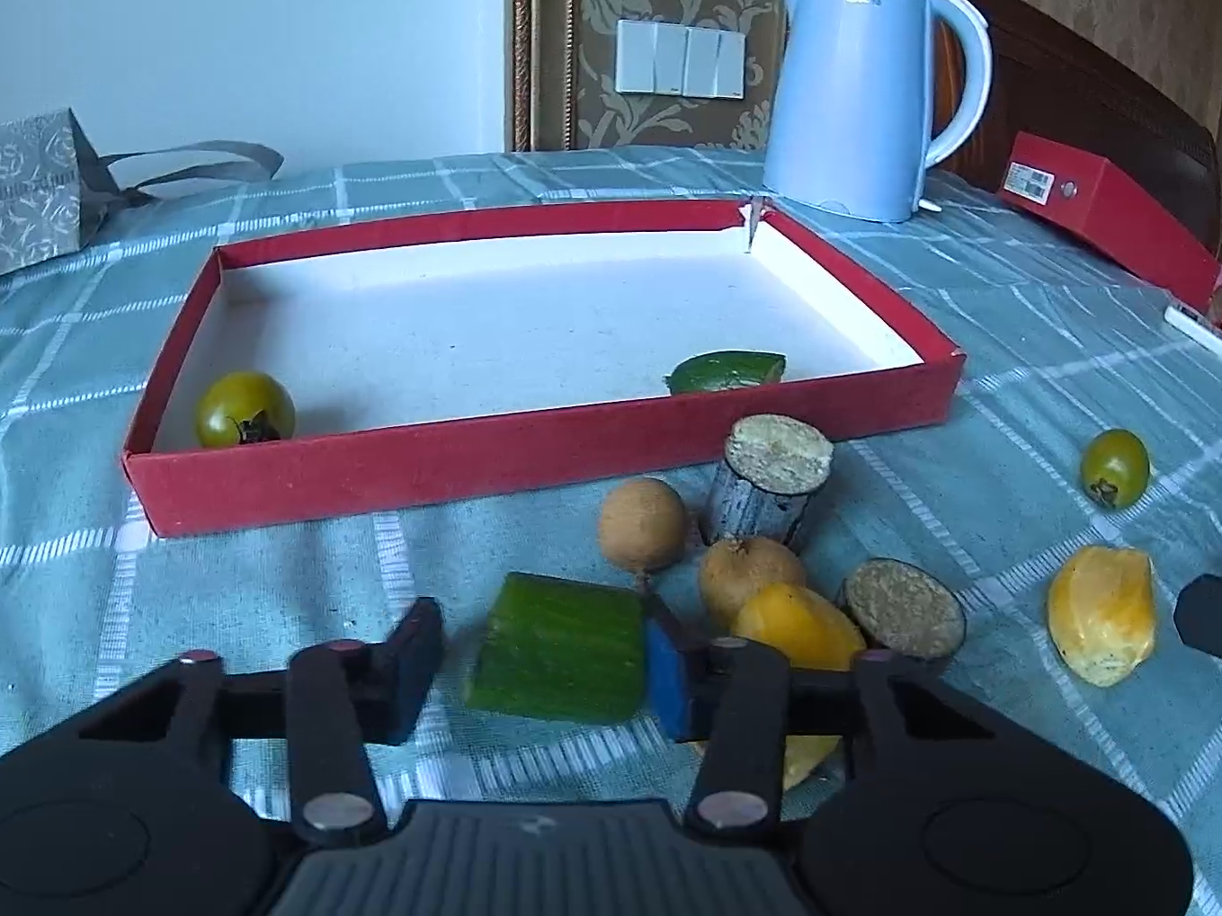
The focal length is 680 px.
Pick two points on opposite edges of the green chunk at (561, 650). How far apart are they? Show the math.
Actual size ≈ 3.1 cm
Edge pixels: (551, 718), (573, 581)
Size in the image = √((573 - 551)² + (718 - 581)²) = 139 px
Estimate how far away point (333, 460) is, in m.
0.19
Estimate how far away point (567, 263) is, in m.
0.36
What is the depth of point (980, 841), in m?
0.05
